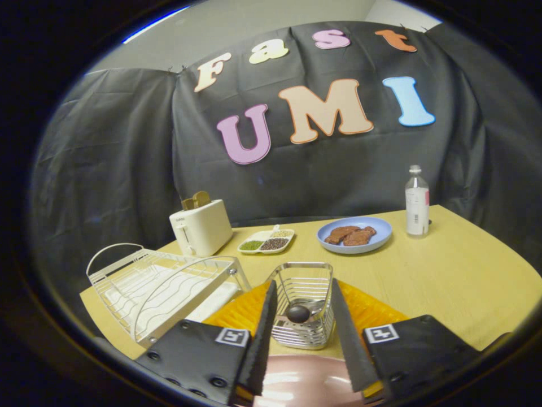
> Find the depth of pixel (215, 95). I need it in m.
0.859 m
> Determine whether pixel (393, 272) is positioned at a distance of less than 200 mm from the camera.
no
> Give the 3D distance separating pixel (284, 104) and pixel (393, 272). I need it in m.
0.849 m
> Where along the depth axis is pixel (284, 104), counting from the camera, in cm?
74.4 cm
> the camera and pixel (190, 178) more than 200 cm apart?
no
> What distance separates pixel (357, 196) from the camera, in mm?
723 mm
